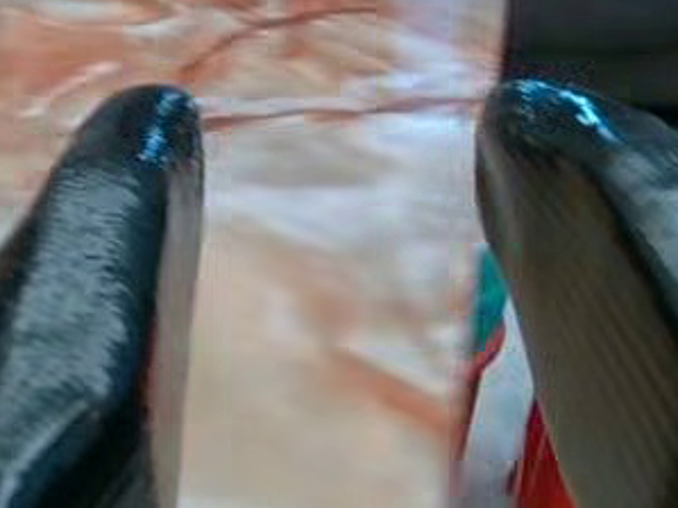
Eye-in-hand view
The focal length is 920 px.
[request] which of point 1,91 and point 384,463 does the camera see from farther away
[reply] The farther one is point 1,91.
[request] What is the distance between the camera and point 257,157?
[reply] I'd say 36.6 cm.
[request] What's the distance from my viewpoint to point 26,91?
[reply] Maybe 42.7 cm.
